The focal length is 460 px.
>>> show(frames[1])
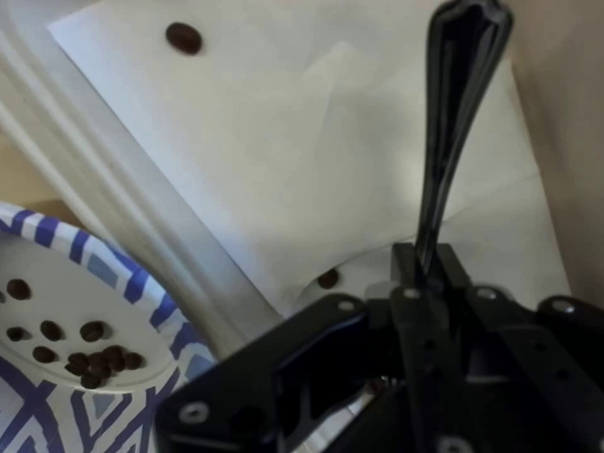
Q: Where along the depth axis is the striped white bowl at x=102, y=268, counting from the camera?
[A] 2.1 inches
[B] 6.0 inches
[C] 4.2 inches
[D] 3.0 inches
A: [B]
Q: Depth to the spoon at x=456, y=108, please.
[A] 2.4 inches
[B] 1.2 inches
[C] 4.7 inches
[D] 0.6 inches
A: [C]
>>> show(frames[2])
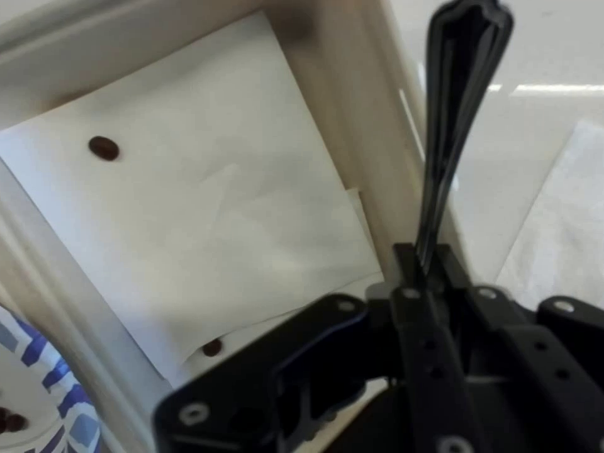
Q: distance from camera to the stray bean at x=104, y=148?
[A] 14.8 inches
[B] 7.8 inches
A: [B]
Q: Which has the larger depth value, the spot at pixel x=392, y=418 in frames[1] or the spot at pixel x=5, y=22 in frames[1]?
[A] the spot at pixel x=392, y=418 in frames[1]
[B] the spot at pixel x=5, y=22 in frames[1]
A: [B]
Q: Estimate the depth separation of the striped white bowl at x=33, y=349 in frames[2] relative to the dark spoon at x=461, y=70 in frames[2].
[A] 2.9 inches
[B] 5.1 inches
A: [A]
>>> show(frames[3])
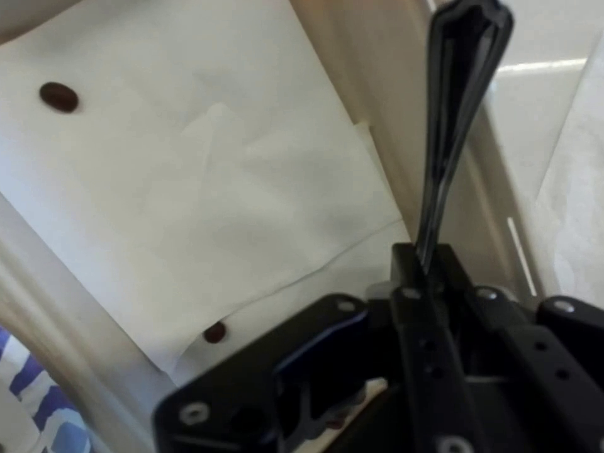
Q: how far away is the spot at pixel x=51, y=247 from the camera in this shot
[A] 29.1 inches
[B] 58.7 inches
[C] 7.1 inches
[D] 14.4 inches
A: [C]
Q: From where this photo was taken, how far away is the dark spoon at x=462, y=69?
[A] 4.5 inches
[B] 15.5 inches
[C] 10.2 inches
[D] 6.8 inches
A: [A]
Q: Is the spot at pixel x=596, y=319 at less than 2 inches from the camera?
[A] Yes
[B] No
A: [B]
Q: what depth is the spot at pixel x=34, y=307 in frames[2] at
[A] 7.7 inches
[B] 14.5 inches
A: [A]
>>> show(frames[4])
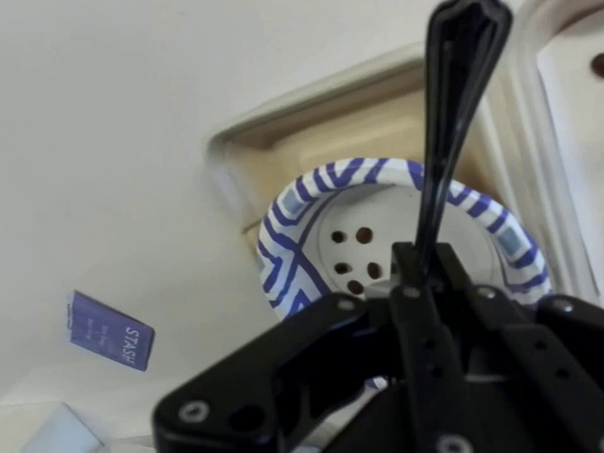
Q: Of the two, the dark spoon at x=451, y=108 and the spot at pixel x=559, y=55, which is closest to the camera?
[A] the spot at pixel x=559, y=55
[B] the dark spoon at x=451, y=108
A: [B]
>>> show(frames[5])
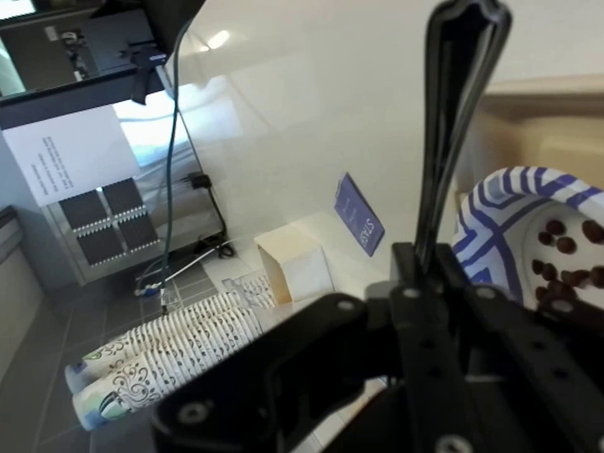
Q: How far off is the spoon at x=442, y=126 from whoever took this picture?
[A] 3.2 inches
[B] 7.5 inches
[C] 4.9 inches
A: [C]
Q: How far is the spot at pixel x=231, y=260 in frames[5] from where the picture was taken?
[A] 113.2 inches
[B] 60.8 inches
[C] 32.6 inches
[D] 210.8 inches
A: [B]
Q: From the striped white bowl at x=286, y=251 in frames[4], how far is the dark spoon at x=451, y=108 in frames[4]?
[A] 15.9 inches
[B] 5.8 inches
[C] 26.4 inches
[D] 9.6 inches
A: [B]
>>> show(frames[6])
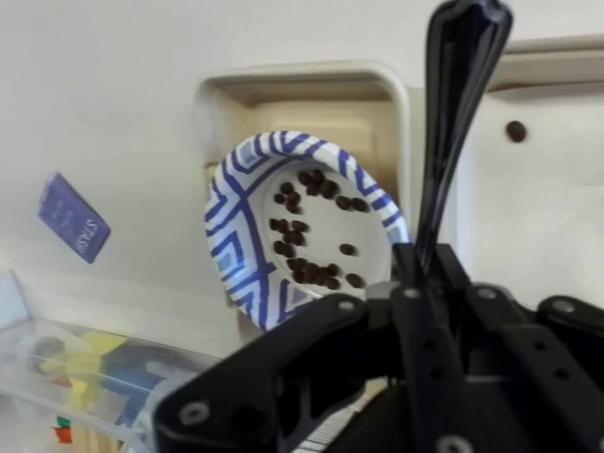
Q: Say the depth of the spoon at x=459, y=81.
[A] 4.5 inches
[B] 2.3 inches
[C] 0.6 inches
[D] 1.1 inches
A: [A]
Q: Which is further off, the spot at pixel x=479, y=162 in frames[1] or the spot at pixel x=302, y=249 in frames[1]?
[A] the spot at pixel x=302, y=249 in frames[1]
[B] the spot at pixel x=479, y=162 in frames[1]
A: [A]
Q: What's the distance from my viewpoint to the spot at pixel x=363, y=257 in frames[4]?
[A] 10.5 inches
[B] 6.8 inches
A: [A]
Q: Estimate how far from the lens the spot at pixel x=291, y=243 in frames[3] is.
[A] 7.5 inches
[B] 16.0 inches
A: [A]
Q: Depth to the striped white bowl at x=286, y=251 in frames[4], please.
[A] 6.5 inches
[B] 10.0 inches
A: [B]
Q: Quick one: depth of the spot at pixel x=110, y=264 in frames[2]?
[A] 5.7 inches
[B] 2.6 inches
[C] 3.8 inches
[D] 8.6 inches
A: [D]
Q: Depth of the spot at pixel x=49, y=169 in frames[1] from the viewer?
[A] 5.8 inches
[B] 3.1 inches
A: [A]
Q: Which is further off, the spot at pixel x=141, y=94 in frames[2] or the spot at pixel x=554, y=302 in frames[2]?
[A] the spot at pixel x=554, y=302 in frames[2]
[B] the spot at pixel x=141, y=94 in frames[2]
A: [B]
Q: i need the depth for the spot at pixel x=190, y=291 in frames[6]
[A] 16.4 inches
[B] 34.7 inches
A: [A]
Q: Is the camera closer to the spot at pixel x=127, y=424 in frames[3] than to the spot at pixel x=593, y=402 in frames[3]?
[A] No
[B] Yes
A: [A]
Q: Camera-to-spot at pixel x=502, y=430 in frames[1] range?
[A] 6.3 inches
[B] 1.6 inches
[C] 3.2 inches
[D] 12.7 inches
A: [C]
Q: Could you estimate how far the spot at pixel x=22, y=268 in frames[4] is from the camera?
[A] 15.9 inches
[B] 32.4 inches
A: [A]
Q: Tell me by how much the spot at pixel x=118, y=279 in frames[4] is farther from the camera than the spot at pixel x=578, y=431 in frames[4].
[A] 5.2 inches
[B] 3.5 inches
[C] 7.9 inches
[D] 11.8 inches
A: [D]
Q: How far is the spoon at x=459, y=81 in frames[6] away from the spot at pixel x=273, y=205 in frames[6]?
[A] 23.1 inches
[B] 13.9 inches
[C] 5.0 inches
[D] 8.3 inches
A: [D]
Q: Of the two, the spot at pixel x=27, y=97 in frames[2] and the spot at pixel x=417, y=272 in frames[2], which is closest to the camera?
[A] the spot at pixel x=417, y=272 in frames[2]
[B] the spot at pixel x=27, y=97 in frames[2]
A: [A]
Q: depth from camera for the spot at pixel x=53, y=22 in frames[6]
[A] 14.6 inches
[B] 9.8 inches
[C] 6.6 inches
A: [A]
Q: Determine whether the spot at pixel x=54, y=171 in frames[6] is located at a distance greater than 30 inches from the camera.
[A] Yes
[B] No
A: [B]
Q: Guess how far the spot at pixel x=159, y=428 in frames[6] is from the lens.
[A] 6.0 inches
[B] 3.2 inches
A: [B]
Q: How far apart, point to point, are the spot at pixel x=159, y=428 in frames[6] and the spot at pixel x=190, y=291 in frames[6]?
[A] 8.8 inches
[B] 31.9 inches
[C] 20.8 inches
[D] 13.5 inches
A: [D]
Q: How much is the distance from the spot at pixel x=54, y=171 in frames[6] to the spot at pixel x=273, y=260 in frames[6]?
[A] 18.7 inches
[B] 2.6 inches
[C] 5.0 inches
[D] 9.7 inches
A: [D]
